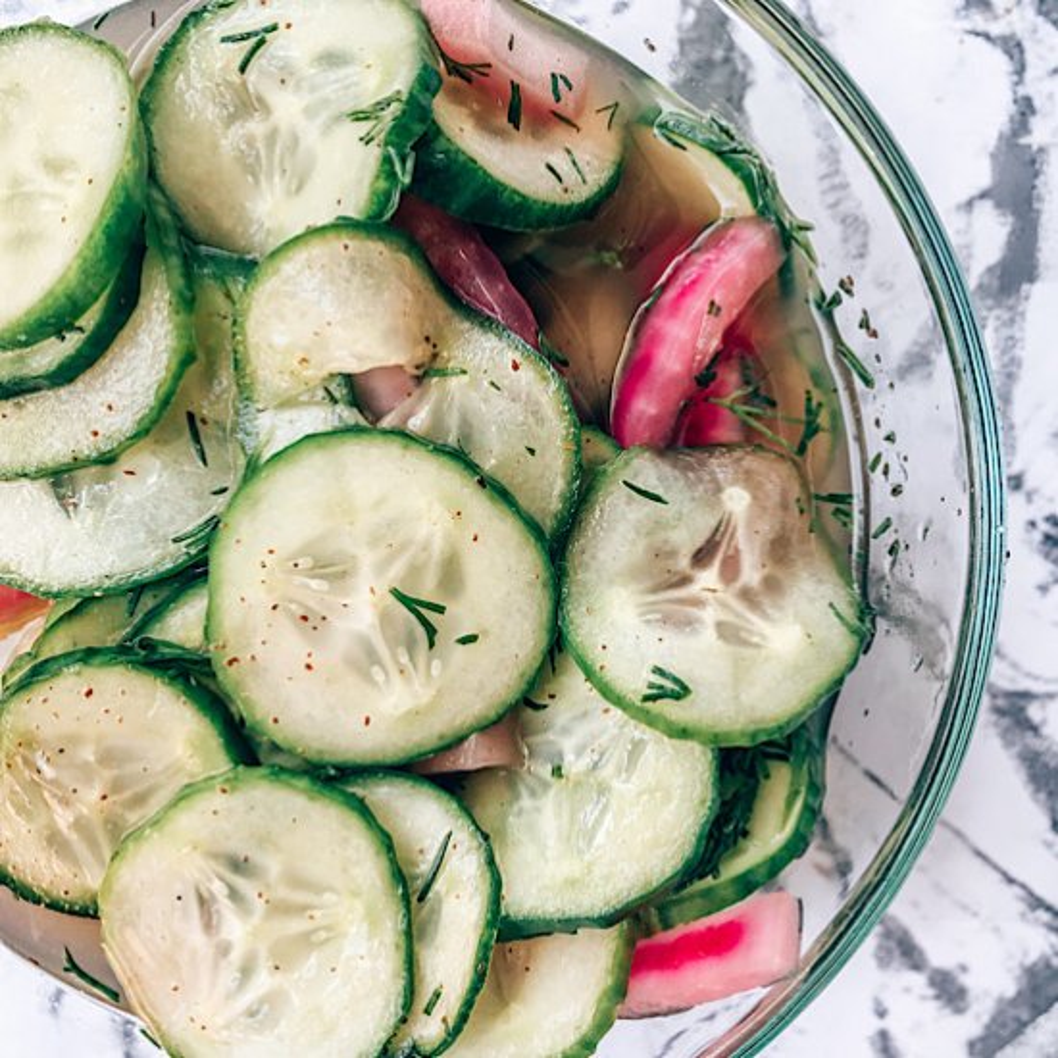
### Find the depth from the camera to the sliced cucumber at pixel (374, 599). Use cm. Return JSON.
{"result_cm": 27.7}

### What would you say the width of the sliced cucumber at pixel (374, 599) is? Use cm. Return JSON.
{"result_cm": 4.4}

